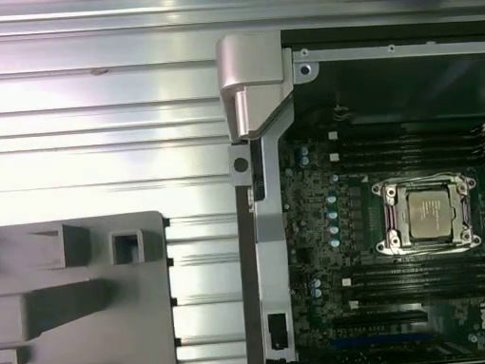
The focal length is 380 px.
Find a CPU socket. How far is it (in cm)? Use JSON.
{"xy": [427, 209], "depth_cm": 35.4}
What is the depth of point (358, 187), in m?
0.36
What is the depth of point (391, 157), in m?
0.36
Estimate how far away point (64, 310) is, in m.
0.28
